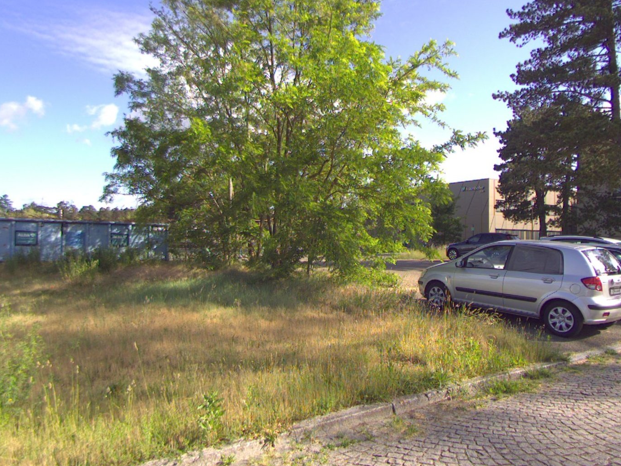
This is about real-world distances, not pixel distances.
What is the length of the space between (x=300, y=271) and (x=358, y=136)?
3.97 meters

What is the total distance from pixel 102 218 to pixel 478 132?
1342 centimetres

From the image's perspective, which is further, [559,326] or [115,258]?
[115,258]

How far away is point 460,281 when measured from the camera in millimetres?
8747

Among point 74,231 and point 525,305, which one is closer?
point 525,305

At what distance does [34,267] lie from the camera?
13.9 m

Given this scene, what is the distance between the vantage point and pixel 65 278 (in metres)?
11.3

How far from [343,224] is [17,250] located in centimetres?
1198

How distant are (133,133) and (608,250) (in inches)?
475

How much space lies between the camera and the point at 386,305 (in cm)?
845

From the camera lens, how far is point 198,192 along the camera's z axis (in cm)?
1409

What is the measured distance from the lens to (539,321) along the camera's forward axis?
8186mm

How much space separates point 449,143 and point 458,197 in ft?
196

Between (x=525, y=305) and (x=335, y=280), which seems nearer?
(x=525, y=305)

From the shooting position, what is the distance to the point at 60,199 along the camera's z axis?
1683cm

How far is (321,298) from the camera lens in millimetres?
9422

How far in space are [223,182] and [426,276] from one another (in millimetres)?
10144

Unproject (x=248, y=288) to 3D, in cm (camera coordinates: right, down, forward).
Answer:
(-140, 119, 1002)

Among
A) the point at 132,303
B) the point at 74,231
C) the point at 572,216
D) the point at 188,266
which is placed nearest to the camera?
the point at 132,303

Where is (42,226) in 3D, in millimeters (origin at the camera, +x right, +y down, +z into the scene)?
(-9244, -227, 15352)

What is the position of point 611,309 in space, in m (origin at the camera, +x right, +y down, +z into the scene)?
(4.83, 1.18, 7.23)

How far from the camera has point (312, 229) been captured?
927cm

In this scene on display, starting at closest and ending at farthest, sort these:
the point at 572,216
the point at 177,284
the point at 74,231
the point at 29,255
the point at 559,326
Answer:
the point at 559,326 < the point at 177,284 < the point at 29,255 < the point at 74,231 < the point at 572,216
